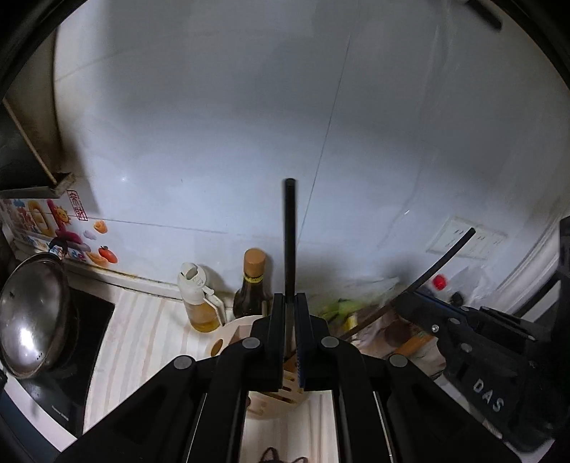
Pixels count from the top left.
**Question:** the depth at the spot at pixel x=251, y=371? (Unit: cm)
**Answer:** 6.7 centimeters

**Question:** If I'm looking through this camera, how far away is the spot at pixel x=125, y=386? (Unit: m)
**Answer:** 0.278 meters

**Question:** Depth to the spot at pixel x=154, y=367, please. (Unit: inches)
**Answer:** 13.1 inches

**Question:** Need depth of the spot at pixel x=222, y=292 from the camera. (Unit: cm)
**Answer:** 45.6 centimeters

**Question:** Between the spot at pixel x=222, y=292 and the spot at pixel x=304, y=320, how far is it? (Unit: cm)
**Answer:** 40.2 centimeters

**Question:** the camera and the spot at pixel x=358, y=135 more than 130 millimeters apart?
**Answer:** yes

